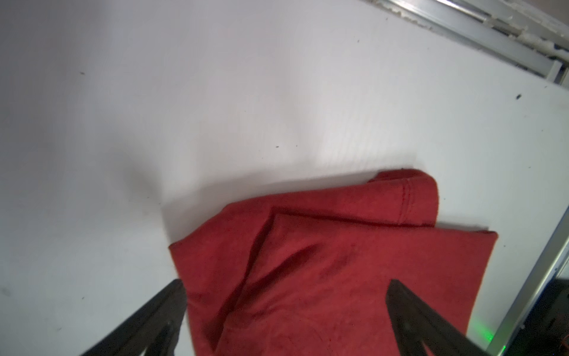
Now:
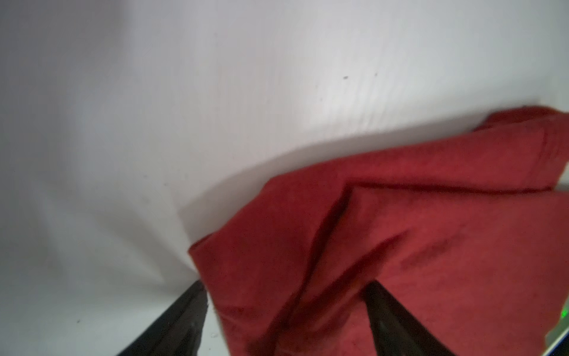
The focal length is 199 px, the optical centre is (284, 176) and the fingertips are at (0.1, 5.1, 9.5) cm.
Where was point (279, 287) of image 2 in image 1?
[228, 279]
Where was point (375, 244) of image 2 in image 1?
[291, 252]
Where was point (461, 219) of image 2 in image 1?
[350, 240]
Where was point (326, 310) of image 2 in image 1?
[258, 297]
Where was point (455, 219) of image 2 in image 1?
[346, 240]
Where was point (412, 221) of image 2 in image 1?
[314, 239]
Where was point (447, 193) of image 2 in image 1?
[338, 222]
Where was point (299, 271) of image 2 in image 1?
[241, 268]
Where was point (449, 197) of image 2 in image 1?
[339, 224]
